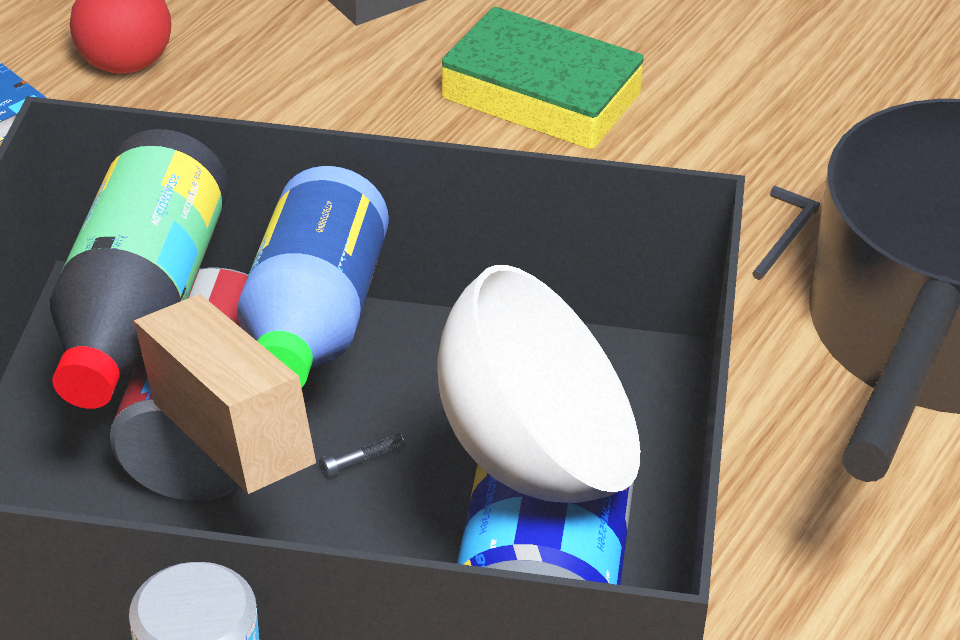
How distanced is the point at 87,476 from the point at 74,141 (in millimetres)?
195

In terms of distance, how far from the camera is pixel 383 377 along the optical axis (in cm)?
113.6

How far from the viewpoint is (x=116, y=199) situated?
1050 mm

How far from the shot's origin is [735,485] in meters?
1.08

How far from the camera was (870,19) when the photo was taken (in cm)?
141.5

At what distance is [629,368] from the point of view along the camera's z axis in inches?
45.11

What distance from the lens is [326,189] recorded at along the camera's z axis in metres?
1.08

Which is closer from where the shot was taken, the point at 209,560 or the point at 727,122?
the point at 209,560

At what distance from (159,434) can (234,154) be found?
18.2 cm

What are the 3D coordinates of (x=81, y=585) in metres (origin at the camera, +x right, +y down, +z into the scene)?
(-0.183, 0.122, 0.927)

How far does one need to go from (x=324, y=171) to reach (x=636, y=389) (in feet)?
0.70

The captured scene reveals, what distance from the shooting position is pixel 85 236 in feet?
3.40

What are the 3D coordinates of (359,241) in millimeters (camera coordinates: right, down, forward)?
(-63, -41, 1065)

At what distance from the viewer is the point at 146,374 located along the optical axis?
103.7 cm

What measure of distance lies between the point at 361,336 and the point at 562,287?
0.389 ft

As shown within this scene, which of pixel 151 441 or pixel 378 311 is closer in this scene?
pixel 151 441

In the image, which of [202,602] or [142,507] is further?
[142,507]
